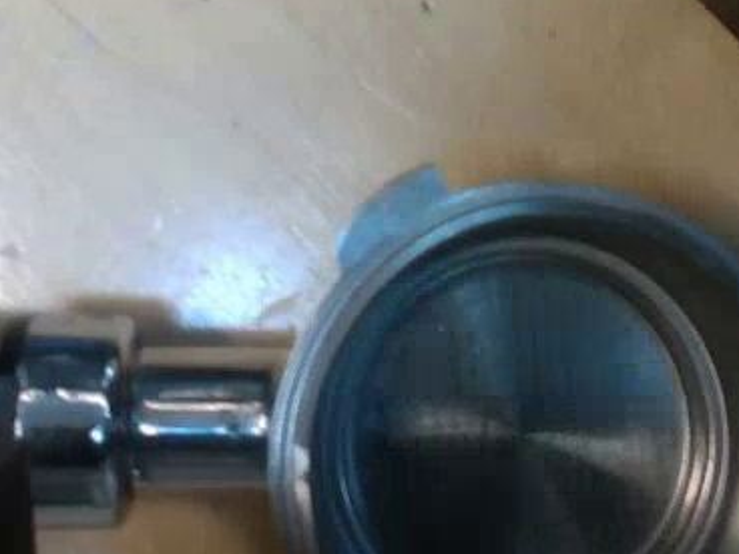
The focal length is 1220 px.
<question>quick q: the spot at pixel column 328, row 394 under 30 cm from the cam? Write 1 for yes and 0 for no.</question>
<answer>1</answer>
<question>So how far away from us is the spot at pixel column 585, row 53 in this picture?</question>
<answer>16.5 cm.</answer>
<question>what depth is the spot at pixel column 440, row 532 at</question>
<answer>15.7 cm.</answer>
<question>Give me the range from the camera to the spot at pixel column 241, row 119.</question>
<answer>16.7 cm.</answer>
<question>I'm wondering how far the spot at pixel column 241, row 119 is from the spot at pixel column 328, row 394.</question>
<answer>4.8 cm.</answer>
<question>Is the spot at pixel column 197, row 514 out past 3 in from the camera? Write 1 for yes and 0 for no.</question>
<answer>1</answer>
